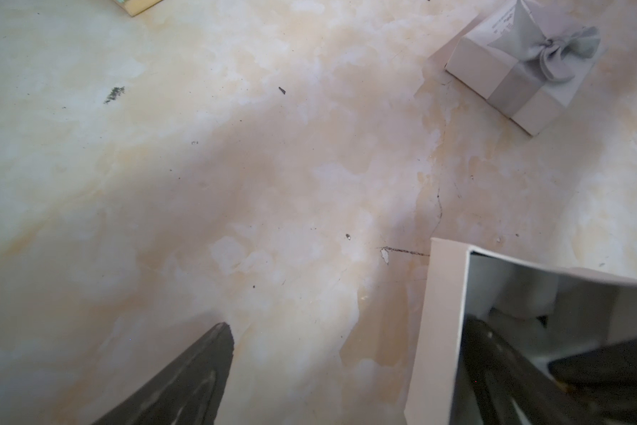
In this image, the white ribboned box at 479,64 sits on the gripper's right.
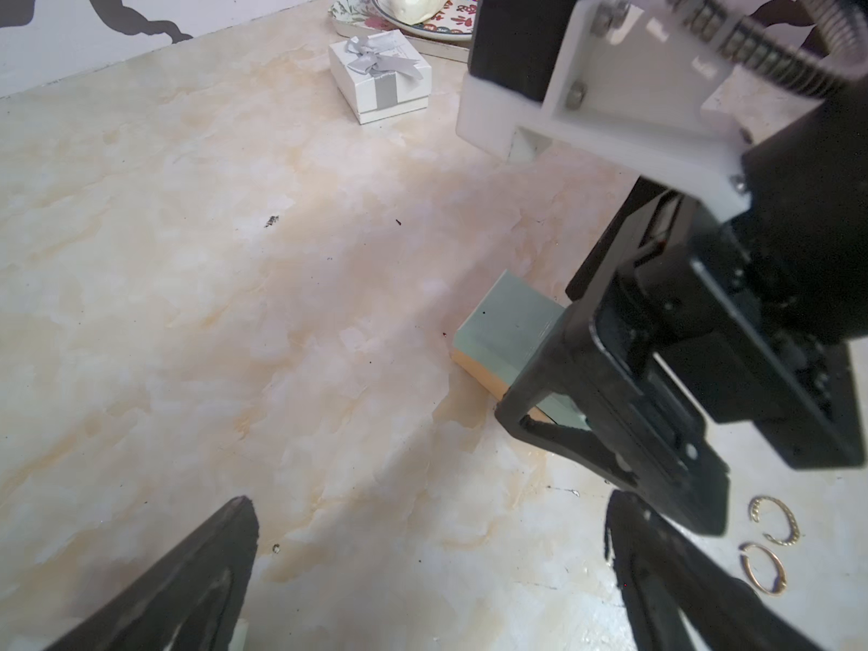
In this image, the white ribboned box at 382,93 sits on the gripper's left.
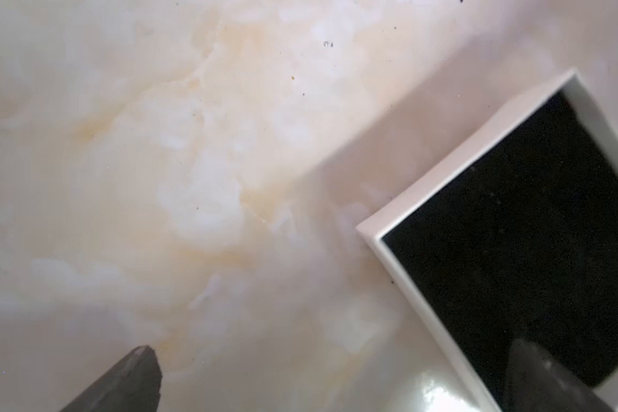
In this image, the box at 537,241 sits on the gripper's right.
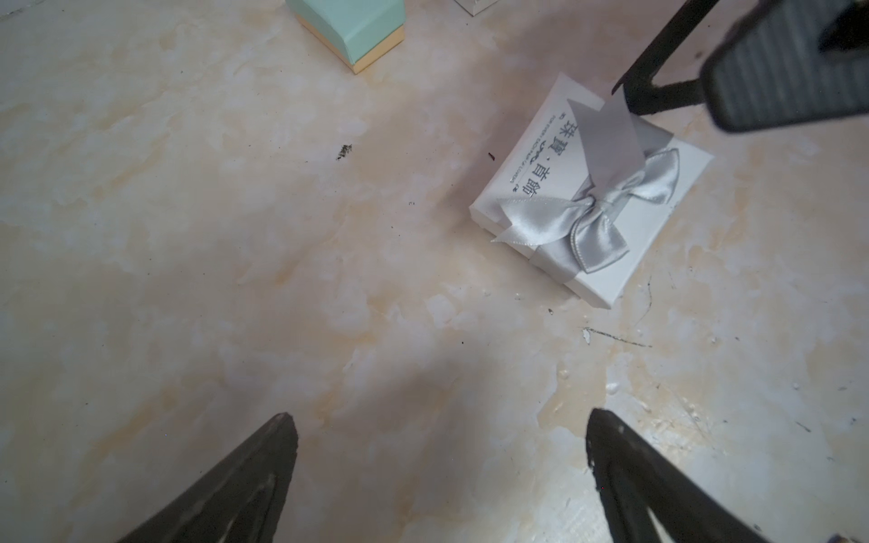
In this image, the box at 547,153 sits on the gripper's right.
